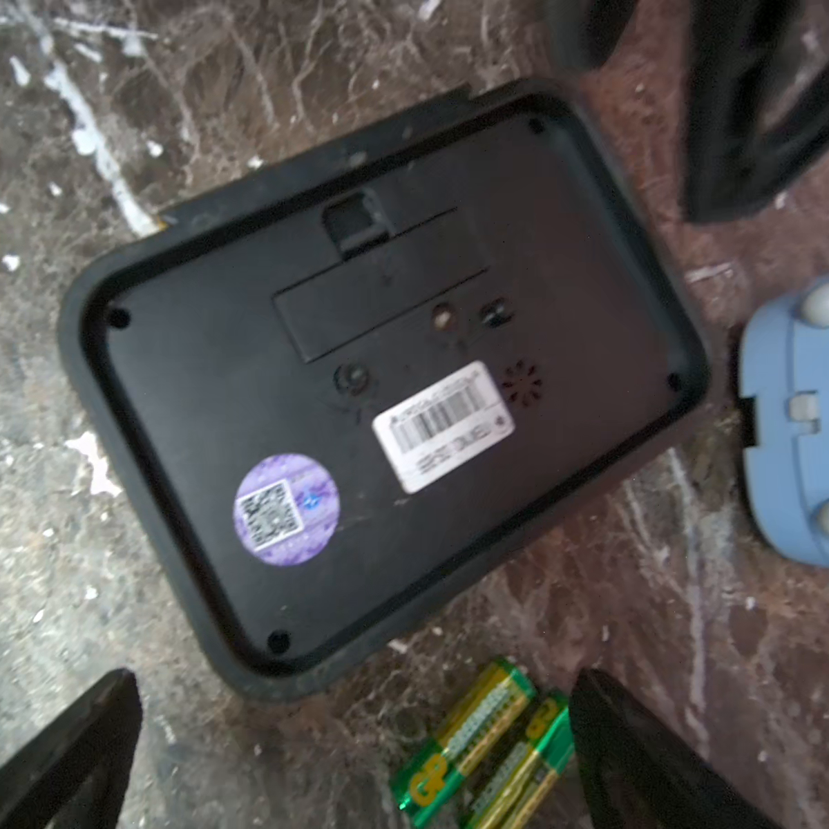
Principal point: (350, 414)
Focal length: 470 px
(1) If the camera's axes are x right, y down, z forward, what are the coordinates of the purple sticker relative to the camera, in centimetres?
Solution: (-1.5, 1.7, 10.6)
